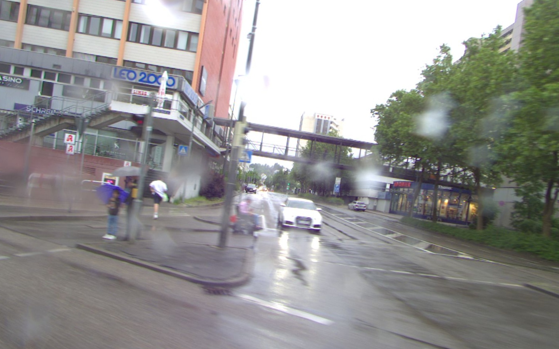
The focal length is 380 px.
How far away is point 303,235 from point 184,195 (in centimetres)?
1157

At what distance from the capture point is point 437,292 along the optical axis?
7.54 meters

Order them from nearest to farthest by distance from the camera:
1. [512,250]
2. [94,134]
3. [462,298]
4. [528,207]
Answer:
[462,298], [512,250], [94,134], [528,207]

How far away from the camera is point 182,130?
29682mm

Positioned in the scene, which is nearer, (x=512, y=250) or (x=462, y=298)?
(x=462, y=298)

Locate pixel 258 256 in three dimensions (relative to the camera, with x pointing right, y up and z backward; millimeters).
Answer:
(-528, -2017, -9617)

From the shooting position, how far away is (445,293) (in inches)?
297

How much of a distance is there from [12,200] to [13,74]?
66.6ft

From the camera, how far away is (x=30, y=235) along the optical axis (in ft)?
29.8

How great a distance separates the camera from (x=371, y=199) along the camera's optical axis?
73490mm

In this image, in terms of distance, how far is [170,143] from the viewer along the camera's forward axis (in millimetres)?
32354

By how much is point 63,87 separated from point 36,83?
2.19m

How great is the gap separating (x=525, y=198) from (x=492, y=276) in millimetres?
30438

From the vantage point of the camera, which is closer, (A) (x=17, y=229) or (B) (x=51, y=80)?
(A) (x=17, y=229)

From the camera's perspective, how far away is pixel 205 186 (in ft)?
106

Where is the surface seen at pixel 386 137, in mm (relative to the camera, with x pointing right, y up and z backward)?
(10754, 3534, -38538)

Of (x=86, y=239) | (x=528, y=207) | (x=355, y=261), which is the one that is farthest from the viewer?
(x=528, y=207)

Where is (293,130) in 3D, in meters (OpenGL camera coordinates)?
(1.75, 5.16, -47.25)

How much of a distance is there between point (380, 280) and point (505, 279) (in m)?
4.64

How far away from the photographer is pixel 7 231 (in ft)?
30.3

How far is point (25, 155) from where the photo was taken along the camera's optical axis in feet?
80.0

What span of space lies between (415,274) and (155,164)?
22.4m
